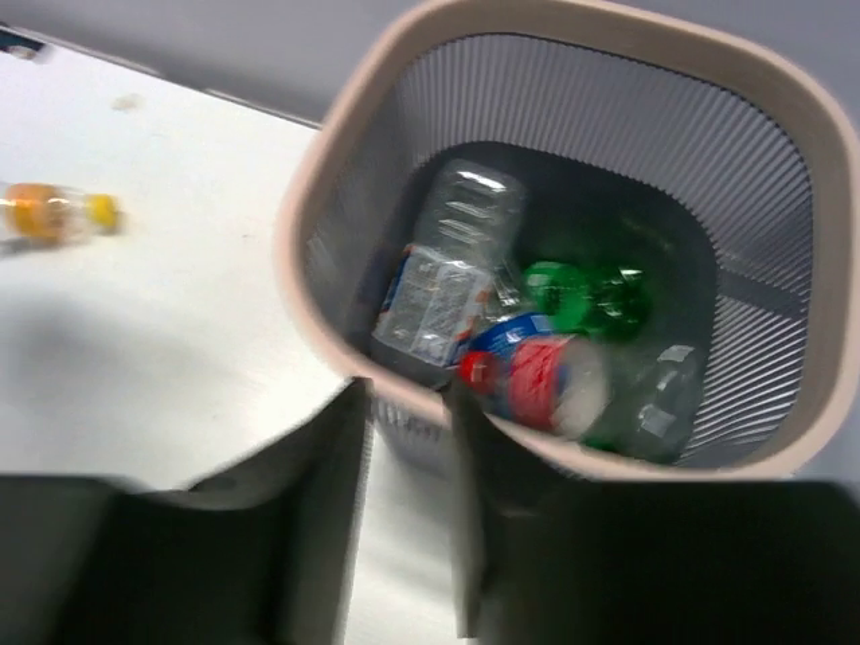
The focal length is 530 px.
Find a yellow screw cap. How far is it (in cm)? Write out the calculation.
Location: (102, 208)
Edges: (102, 195), (102, 229)
Apparent size = 229 - 195 = 34 px
True size ≈ 3.5 cm
Depth = focal length * true size / apparent size = 530 * 3.5 / 34 = 54.6 cm
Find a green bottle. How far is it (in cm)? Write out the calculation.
Location: (598, 301)
Edges: (532, 298), (649, 303)
Apparent size = sqrt((649 - 532)^2 + (303 - 298)^2) = 117 px
True size ≈ 9.4 cm
Depth = focal length * true size / apparent size = 530 * 9.4 / 117 = 42.6 cm
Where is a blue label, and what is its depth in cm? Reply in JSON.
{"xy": [503, 336], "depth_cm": 39.6}
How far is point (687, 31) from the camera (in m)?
0.29
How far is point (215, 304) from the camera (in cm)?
54.1
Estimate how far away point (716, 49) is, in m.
0.29
